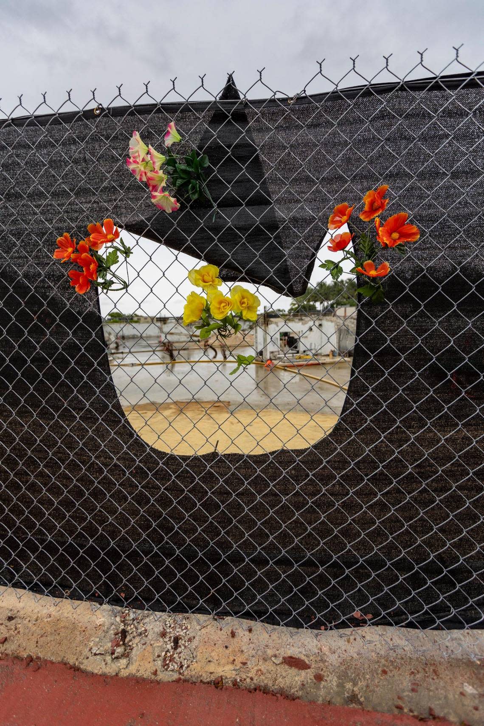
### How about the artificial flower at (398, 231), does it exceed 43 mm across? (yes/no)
yes

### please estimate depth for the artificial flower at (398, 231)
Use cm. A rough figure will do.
I'd say 96 cm.

